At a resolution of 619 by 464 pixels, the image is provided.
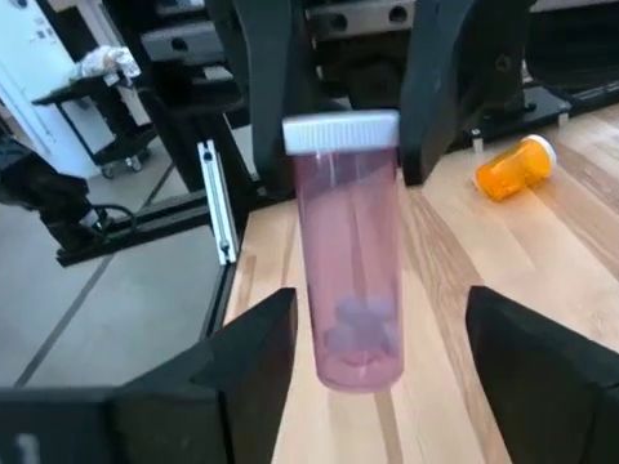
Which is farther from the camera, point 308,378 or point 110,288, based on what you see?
point 110,288

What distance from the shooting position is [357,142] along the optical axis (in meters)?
0.084

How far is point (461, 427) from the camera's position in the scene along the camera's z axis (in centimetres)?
24.1

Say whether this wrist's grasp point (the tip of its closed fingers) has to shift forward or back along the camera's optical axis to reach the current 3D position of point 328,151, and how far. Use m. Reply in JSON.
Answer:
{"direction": "back", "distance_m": 0.022}

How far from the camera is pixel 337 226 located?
9.1 cm

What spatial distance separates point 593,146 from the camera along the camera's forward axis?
1.412ft

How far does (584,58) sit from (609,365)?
12.3cm

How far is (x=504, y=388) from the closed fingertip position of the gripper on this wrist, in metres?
0.035

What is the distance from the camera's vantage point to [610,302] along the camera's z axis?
10.67 inches

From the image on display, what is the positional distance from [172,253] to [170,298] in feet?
1.443

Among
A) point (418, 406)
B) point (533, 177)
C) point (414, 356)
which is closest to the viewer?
point (418, 406)

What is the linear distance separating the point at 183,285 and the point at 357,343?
2.134 metres

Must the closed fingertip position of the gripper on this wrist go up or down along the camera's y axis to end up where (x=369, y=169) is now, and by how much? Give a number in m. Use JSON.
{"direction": "up", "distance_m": 0.032}

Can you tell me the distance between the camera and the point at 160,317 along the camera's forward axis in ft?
6.401

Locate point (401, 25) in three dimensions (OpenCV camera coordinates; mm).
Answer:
(31, -70, 139)

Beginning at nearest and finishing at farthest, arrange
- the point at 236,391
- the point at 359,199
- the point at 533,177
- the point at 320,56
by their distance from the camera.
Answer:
the point at 236,391
the point at 359,199
the point at 320,56
the point at 533,177

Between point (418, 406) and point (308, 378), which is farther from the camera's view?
point (308, 378)

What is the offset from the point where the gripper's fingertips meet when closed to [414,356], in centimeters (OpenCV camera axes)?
(5.5, 7.0, 18.6)

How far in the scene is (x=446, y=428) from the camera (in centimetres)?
24.3

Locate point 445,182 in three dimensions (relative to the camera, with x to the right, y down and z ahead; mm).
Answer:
(158, -58, 476)

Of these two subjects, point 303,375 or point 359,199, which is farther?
point 303,375

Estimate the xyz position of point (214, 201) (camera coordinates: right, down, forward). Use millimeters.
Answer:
(-110, -35, 504)

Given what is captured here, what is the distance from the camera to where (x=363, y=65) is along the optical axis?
6.37 inches

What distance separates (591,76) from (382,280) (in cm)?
11.3

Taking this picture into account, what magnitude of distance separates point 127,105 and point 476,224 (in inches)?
160.30

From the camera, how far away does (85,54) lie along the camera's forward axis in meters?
3.734

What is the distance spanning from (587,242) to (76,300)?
2505mm
